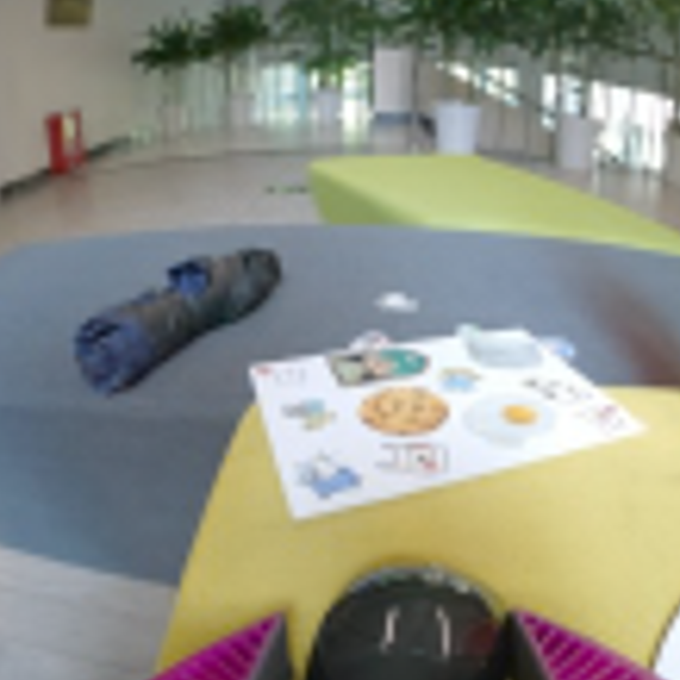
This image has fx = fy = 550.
What's the depth of the surface at column 583, row 552 in this frame? Measure in centimetres. Roughly is fine. Answer: Approximately 21 cm
I'm trying to tell which is farther from the camera, the surface at column 676, row 658 or the surface at column 558, row 46. Answer: The surface at column 558, row 46
What's the length of the vector from the surface at column 283, row 115 to the surface at column 427, row 446? Measure in centimetres. Roughly is fine. Answer: Approximately 589 cm
What distance is the surface at column 427, row 446 from the camera at? Measure in centimetres. Roughly is fine. Answer: Approximately 29 cm
Between the surface at column 146, row 539 and the surface at column 283, row 115, what's closest to the camera? Answer: The surface at column 146, row 539
